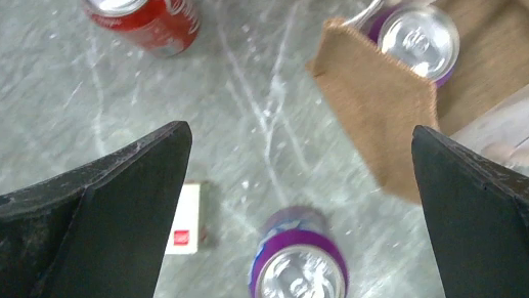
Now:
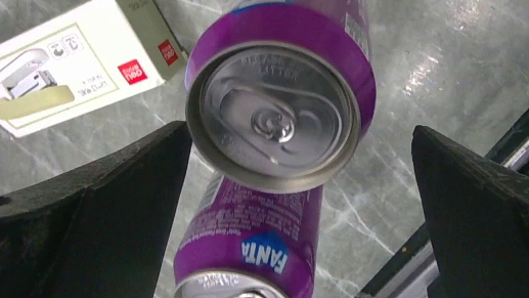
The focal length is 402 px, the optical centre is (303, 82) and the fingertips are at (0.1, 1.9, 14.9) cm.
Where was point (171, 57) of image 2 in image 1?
[203, 237]
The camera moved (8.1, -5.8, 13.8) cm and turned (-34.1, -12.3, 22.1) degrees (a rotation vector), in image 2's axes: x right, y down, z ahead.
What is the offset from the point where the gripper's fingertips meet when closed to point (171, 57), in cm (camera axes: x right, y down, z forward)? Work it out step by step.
In image 1: (203, 237)
Lens distortion: small
Corrected for the turn = (203, 237) rotated by (34.1, 12.3, -22.1) degrees = (310, 1)
Disparity in x = 310 - 171 = 139 px
Pixels from centre = 310 - 303 = 7 px
Depth = (focal length * move right - pixels from centre * move ahead) / disparity = (402 * 8.1 - 7 * 13.8) / 139 = (3256.2 - 96.6) / 139 = 3159.6 / 139 = 22.7 cm
Right of the camera = (x - centre x) * depth / focal length = (171 - 303) * 22.7 / 402 = -7.5 cm
Down from the camera = (y - centre y) * depth / focal length = (57 - 82) * 22.7 / 402 = -1.4 cm
Offset = (right, down, depth) - fingertips = (-7.5, -1.4, 22.7) - (0.1, 1.9, 14.9) = (-7.6, -3.3, 7.8) cm
Is that point where the fingertips would close? no
